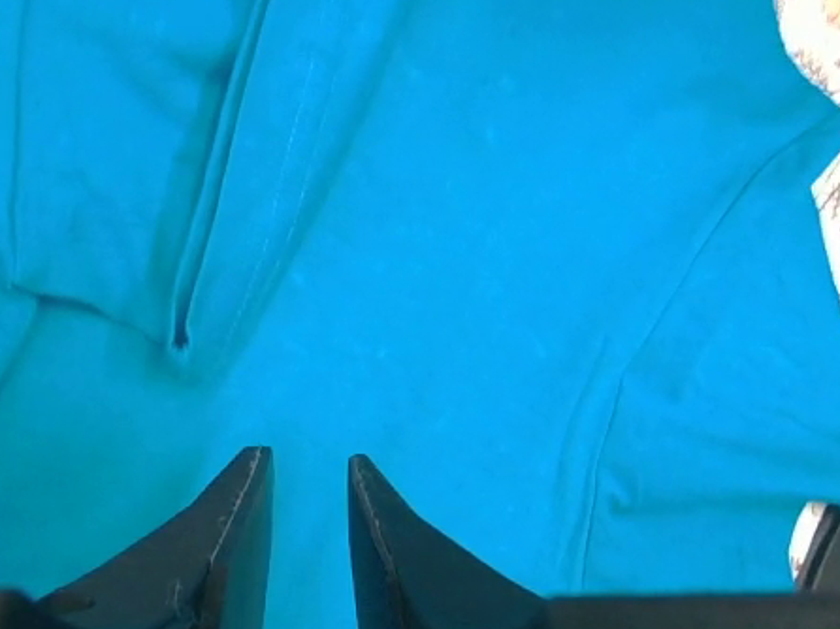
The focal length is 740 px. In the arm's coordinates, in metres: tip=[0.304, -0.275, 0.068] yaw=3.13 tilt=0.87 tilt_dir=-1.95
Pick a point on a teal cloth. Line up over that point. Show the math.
Teal cloth: at (102, 209)
Spot straight below the gripper: (232, 431)
Gap right in the picture ~ -0.033 m
Gap up in the picture ~ 0.056 m
Picture right, in the arm's axes = (cos(yaw), sin(yaw)) = (cos(3.13), sin(3.13)) = (-1.000, 0.012)
Picture up, in the arm's axes = (-sin(yaw), cos(yaw)) = (-0.012, -1.000)
Move = gap right * picture right + gap up * picture up = -0.033 * (-1.000, 0.012) + 0.056 * (-0.012, -1.000) = (0.032, -0.056) m
Goal = tip + move = (0.304, -0.275) + (0.032, -0.056) = (0.336, -0.331) m
Length of the move = sqrt(0.032**2 + (-0.056)**2) = 0.064 m
Lined up before moving (within 0.02 m)? 0.064 >= 0.02, so no
